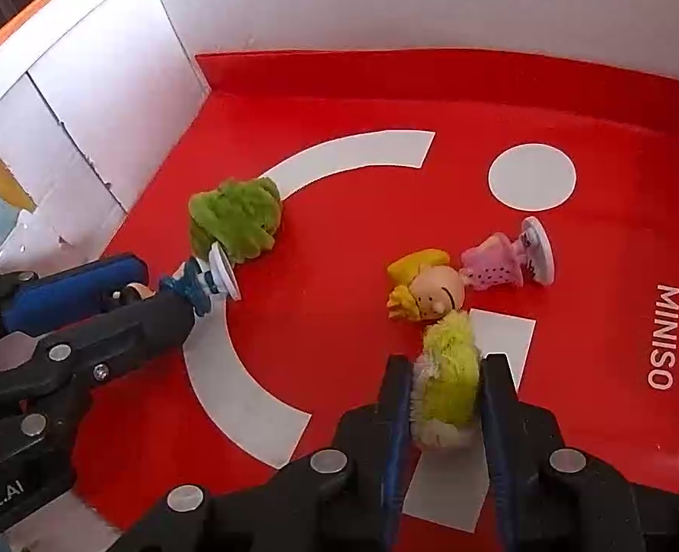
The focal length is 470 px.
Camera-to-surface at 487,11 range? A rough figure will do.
6 inches
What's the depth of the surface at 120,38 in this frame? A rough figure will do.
7 inches
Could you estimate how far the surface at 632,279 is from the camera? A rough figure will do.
5 inches
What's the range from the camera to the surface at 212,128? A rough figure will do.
9 inches
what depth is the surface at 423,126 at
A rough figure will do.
7 inches
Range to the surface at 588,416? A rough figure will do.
4 inches
